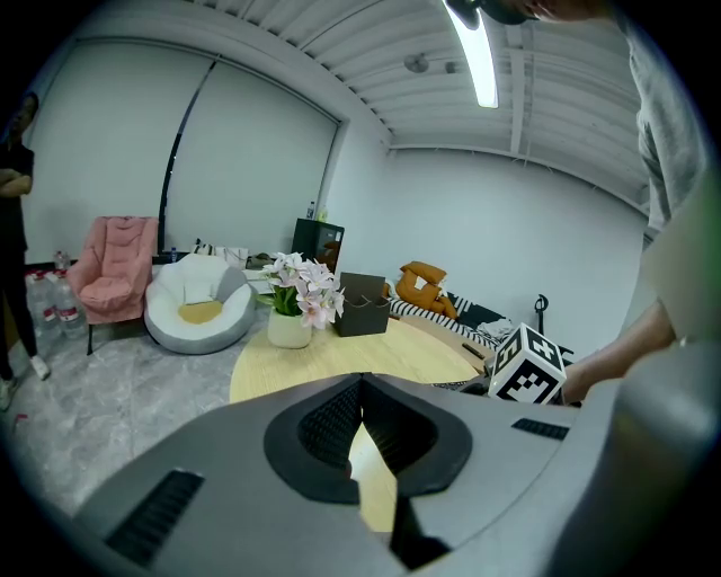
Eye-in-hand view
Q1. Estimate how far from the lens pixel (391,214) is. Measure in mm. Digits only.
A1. 2689

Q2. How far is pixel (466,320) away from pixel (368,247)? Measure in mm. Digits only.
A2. 1988

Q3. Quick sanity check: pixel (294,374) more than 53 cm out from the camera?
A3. no

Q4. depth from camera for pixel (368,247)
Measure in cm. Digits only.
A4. 301.6

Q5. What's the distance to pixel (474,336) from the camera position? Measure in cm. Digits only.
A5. 164.3

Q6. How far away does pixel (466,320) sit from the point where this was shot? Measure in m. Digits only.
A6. 2.073

